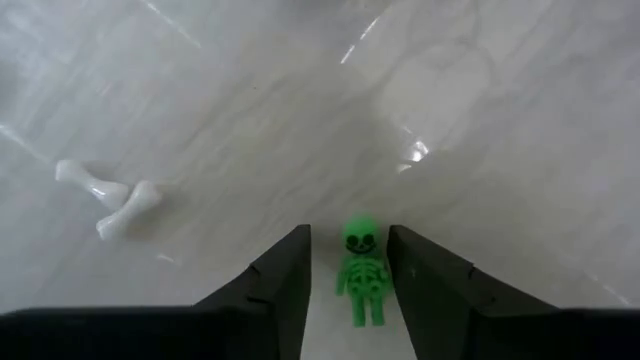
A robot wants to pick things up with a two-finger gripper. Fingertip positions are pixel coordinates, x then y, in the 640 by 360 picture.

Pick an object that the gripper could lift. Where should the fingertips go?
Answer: [[315, 295], [423, 280]]

